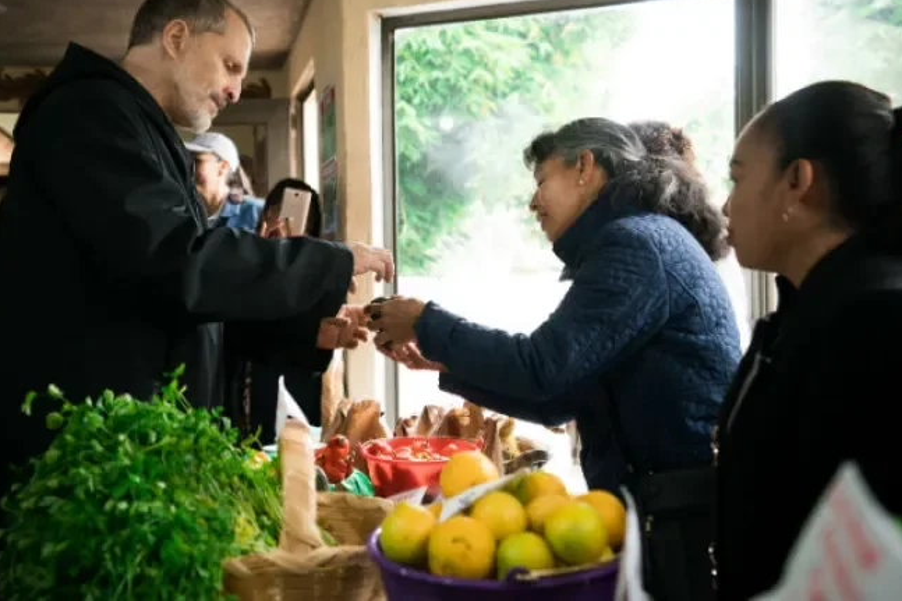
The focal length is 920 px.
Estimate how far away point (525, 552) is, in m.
0.935
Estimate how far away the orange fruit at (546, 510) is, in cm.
99.5
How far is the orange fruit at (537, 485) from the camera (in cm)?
105.7
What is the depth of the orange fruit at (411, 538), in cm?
99.5
